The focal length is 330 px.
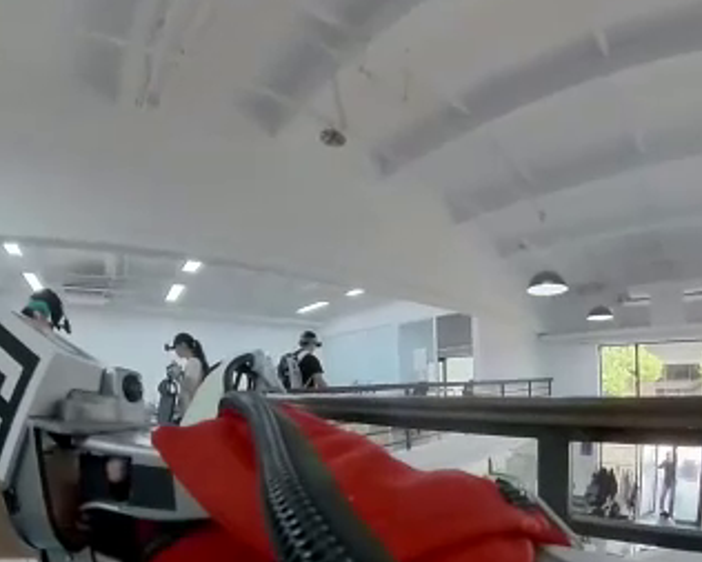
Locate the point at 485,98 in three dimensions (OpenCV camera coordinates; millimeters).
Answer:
(1232, -1921, 3208)

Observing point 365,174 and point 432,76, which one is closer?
point 432,76

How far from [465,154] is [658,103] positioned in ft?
7.41

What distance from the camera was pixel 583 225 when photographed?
183.13 inches

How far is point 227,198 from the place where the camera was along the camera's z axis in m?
3.38

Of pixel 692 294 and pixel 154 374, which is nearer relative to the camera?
pixel 692 294

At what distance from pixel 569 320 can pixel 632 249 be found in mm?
2219

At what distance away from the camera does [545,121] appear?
326.1 cm

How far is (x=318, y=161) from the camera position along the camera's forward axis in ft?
13.12

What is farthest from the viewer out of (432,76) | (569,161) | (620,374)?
(620,374)

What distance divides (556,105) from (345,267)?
2.89 metres

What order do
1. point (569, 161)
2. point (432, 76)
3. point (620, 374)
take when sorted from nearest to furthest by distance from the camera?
point (432, 76) → point (569, 161) → point (620, 374)

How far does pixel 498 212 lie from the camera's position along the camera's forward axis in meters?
4.77

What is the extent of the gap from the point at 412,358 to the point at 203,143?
4.99 meters

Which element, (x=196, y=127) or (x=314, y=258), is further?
(x=314, y=258)

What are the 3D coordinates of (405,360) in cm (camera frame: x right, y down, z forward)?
(105.8, 157.9, 655.6)

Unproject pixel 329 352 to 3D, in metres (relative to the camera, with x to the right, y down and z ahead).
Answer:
(-0.523, 1.619, 7.843)

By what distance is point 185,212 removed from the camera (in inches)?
123.61

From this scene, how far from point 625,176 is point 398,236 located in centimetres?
309.4

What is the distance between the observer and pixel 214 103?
3.29m

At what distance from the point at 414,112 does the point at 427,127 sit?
0.29 metres

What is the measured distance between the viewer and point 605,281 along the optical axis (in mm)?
5601

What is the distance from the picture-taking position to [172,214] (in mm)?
3068
